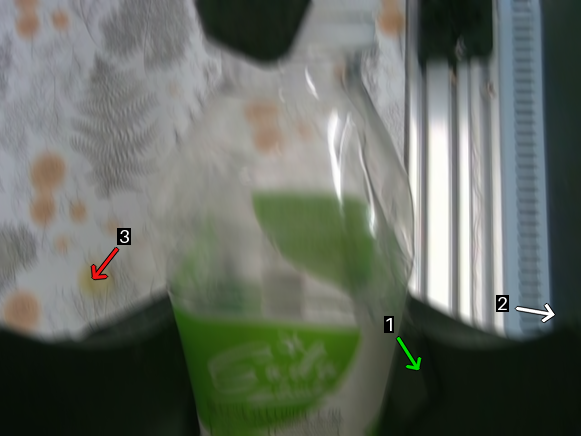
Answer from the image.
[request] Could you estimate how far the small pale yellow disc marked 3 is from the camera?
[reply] Around 14.1 in.
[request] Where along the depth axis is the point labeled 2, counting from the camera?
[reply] Around 12.7 in.
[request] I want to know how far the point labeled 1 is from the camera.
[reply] Around 2.9 in.
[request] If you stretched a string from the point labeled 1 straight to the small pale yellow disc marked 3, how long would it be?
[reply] Around 14.2 in.
